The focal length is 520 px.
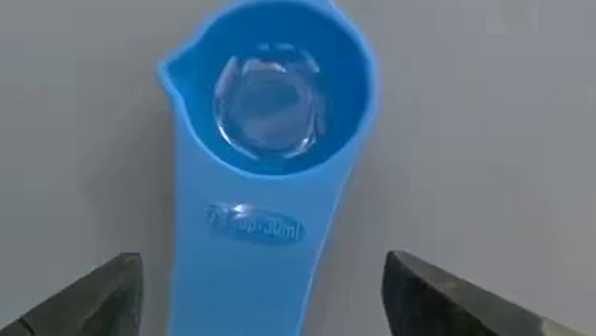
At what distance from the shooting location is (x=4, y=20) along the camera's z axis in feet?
0.552

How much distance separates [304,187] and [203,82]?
37 mm

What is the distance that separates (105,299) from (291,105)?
0.077 meters

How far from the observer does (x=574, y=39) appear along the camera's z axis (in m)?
0.178

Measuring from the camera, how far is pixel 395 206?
0.528 feet

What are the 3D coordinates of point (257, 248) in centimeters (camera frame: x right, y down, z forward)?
(-1.0, 2.0, 12.9)

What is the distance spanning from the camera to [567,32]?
7.02 inches

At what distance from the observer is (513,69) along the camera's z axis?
174 mm

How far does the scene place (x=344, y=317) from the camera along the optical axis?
0.500ft

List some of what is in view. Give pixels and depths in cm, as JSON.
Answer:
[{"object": "blue cup", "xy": [267, 131], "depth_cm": 13.8}]

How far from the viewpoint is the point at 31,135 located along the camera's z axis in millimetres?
159

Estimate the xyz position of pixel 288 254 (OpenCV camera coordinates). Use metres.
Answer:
(-0.003, 0.021, 0.130)

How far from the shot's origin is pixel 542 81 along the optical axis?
0.570 feet

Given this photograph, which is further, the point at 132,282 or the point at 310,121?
the point at 310,121

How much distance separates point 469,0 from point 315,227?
0.098 metres

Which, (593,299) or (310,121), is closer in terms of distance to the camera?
(310,121)

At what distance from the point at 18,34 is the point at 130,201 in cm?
7.0
